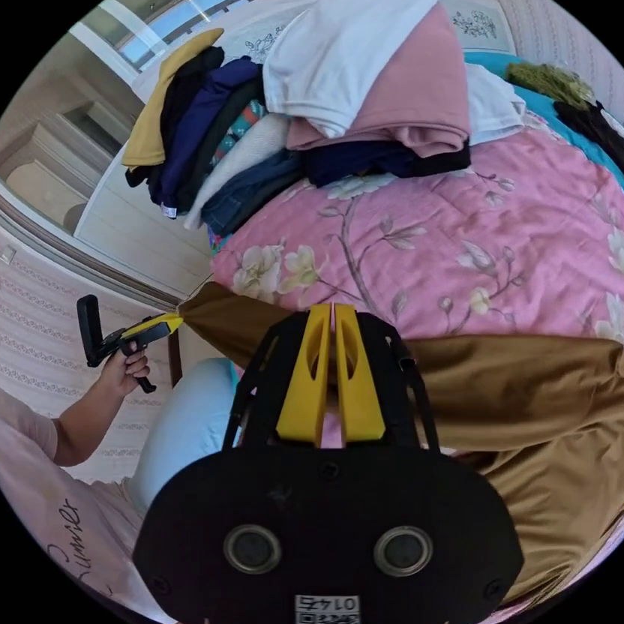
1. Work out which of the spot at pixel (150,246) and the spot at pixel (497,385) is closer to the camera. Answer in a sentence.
Checking the spot at pixel (150,246) against the spot at pixel (497,385), the one with less depth is the spot at pixel (497,385).
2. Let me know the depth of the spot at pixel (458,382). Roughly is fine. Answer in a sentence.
The spot at pixel (458,382) is at a depth of 17 centimeters.
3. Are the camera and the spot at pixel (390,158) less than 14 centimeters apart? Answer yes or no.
no
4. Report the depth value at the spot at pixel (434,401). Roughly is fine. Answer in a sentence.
The spot at pixel (434,401) appears at a camera distance of 18 centimeters.
